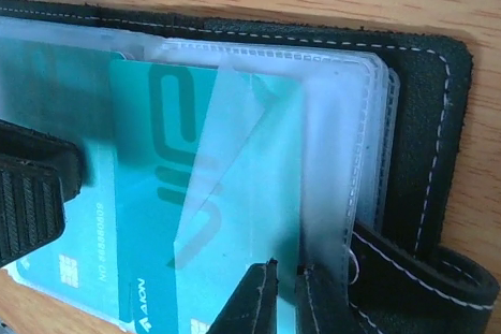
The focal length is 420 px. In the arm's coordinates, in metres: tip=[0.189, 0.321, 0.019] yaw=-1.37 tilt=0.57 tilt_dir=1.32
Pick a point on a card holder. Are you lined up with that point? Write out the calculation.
Card holder: pixel (423, 300)
Spot straight below the gripper: (286, 286)
Gap right in the picture ≈ 0.032 m
Gap up in the picture ≈ 0.010 m, ignoring height (the point only appears below the landing spot because of the viewpoint)
Picture right, in the arm's axes = (cos(yaw), sin(yaw)) = (cos(-1.37), sin(-1.37)) = (0.199, -0.980)
Picture up, in the arm's axes = (-sin(yaw), cos(yaw)) = (0.980, 0.199)
Move = gap right · picture right + gap up · picture up = 0.032 · (0.199, -0.980) + 0.010 · (0.980, 0.199) = (0.016, -0.029) m
Goal = tip + move = (0.189, 0.321) + (0.016, -0.029) = (0.205, 0.292) m
Length of the move = √(0.016² + (-0.029)²) = 0.033 m
Lined up (within 0.02 m)? 0.033 ≥ 0.02, so no
